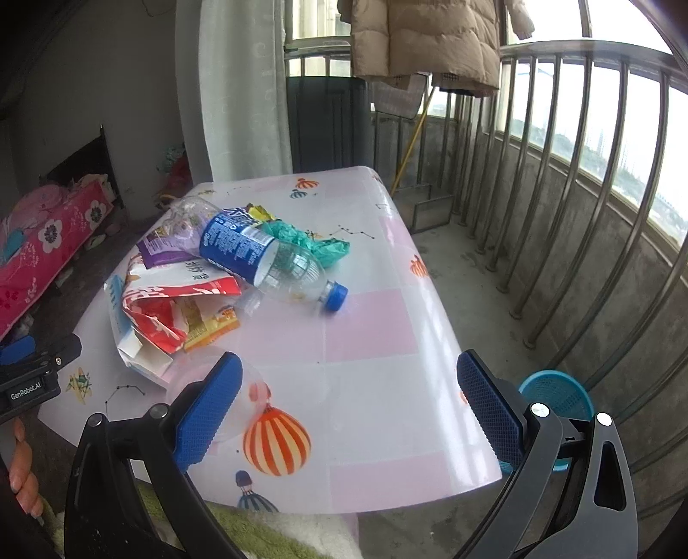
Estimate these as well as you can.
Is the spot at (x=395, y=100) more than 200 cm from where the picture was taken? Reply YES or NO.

NO

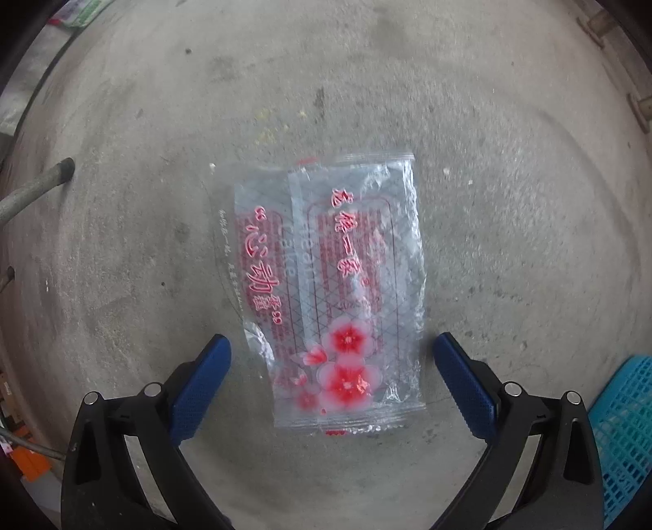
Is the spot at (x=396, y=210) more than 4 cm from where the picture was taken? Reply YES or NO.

YES

